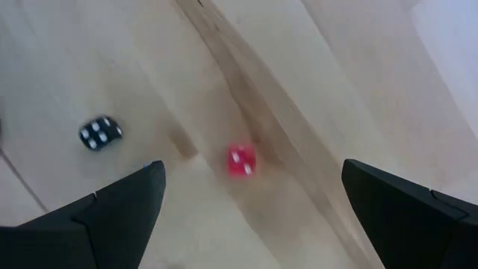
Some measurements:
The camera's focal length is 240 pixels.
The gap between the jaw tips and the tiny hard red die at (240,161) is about 2 cm.
